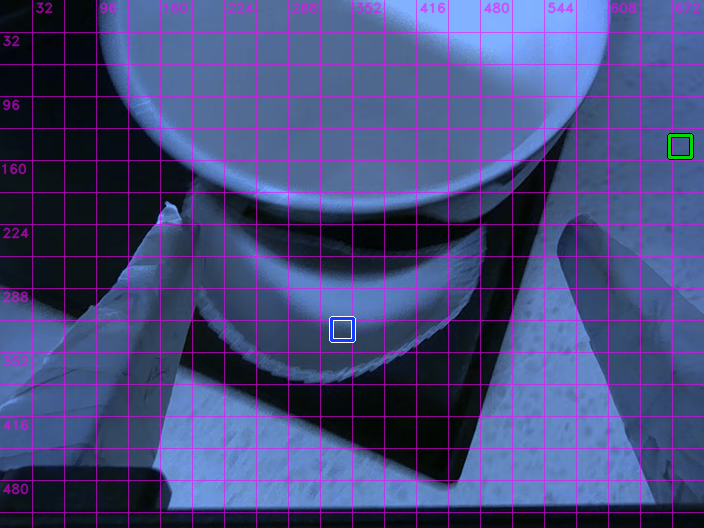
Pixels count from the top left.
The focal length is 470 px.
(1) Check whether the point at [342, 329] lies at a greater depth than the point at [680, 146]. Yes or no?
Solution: no
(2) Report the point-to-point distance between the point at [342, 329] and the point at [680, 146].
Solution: A straight line from the point at [342, 329] to the point at [680, 146] would be 0.143m long.
